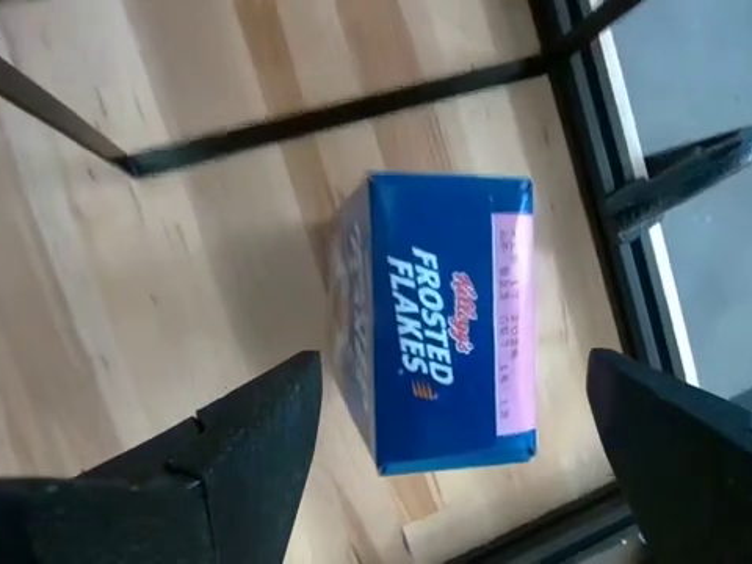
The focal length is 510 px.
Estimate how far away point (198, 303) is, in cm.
22.2
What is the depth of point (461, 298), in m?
0.121
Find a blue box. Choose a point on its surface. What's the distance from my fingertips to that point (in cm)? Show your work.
Where the fingertips would meet: pixel (460, 369), depth ≈ 10.9 cm
Blue box: pixel (431, 229), depth ≈ 11.9 cm
Ahead = object depth - fingertip depth = 11.9 - 10.9 = 1.0 cm
Right of the fingertips ≈ -0.6 cm
Down from the fingertips ≈ -3.1 cm
Distance = sqrt(ahead^2 + right^2 + down^2) = sqrt(1.0^2 + (-0.6)^2 + (-3.1)^2) = 3.3 cm
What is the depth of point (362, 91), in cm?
23.8
